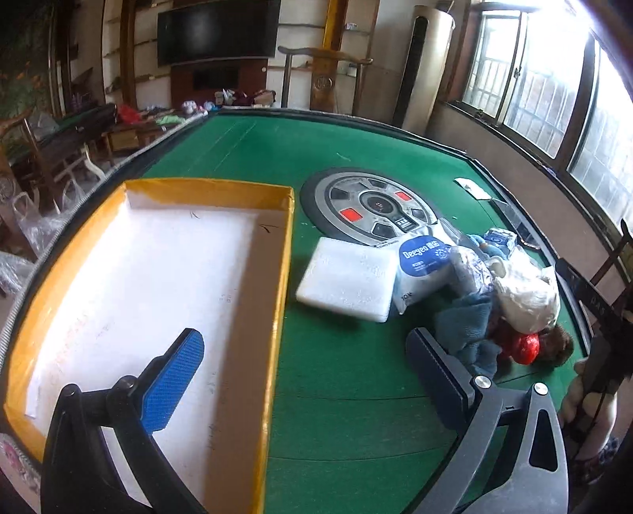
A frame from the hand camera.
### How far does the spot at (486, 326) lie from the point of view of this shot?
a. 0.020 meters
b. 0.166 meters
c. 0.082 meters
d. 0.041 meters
b

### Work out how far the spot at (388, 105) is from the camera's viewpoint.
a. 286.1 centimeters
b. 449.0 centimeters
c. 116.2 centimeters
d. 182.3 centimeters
d

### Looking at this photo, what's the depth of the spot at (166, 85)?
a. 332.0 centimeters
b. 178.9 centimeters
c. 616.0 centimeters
b

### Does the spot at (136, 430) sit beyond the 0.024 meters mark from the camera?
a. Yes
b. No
a

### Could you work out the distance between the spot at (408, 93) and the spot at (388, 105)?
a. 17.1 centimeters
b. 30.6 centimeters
b

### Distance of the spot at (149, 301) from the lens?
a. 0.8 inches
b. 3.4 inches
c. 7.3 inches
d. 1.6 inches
c

